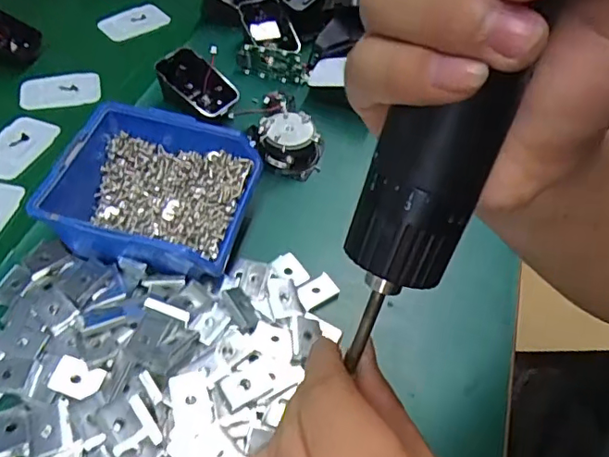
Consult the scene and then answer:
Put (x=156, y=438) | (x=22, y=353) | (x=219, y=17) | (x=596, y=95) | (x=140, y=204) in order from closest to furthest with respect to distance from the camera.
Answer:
(x=596, y=95) → (x=156, y=438) → (x=22, y=353) → (x=140, y=204) → (x=219, y=17)

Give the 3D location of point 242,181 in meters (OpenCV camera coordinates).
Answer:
(-0.043, -0.033, 0.389)

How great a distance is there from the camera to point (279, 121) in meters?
0.452

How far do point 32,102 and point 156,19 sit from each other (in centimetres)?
16.7

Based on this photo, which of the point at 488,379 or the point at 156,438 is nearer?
the point at 156,438

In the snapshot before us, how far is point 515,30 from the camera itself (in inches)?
5.11

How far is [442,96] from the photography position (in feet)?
0.460

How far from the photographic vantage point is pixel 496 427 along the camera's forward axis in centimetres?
34.1

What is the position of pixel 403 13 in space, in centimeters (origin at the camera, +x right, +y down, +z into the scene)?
(2.5, -5.5, 14.1)

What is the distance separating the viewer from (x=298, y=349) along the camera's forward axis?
13.43 inches

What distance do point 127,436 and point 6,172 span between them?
0.260m

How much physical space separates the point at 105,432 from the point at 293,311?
0.130 m

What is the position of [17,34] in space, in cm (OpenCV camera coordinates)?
(-27.3, -18.4, 52.4)

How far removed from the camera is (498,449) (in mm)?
340

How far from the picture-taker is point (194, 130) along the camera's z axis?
1.307 ft

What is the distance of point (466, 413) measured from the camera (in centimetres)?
34.2

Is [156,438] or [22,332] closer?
[156,438]

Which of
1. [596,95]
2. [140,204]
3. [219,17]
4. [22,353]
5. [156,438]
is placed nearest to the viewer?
[596,95]

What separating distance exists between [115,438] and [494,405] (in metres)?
0.224

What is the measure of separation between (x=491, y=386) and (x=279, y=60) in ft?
1.110

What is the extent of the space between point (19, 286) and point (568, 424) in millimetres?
365

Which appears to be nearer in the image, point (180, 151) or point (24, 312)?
point (24, 312)

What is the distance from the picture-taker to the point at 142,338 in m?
0.333
